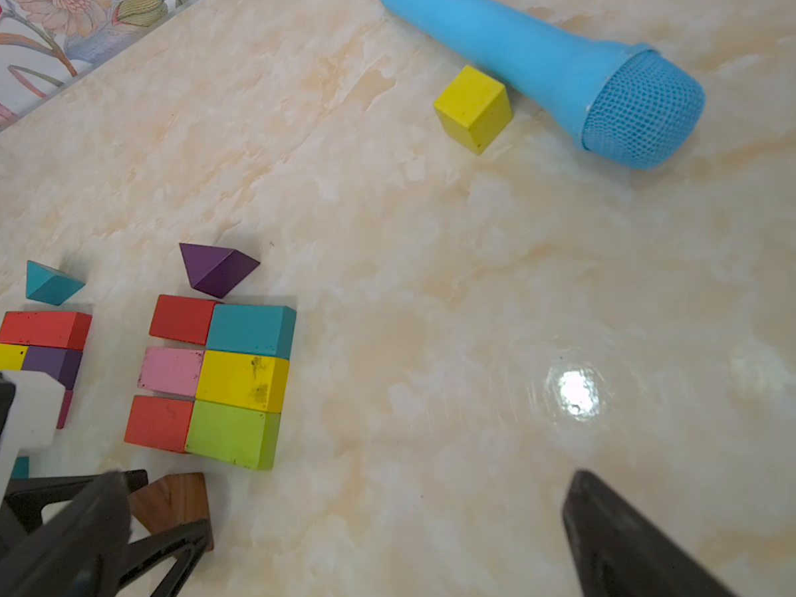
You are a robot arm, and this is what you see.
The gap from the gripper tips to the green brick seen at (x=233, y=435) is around 19.7 centimetres.
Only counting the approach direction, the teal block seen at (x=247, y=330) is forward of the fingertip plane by 17.7 centimetres.
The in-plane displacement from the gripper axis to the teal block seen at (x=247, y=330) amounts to 6.6 centimetres left and 8.7 centimetres down.
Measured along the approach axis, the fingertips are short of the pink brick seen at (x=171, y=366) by 18.4 centimetres.
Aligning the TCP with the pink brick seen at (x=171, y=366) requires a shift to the left.
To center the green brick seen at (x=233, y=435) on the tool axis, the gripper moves 7.0 centimetres left and 12.8 centimetres down.
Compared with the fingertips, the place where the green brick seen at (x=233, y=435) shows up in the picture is higher.
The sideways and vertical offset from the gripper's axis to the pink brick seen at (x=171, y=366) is 12.5 centimetres left and 12.2 centimetres down.
